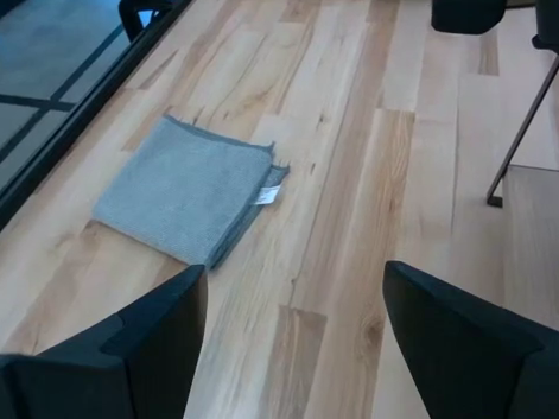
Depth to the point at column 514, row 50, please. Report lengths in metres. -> That's 0.508 metres.
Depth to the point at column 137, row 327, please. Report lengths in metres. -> That's 0.067 metres.
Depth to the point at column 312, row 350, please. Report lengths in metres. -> That's 0.301 metres.
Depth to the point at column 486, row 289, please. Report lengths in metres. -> That's 0.319 metres.
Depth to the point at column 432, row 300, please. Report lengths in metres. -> That's 0.082 metres.
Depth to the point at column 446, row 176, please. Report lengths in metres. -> That's 0.393 metres.
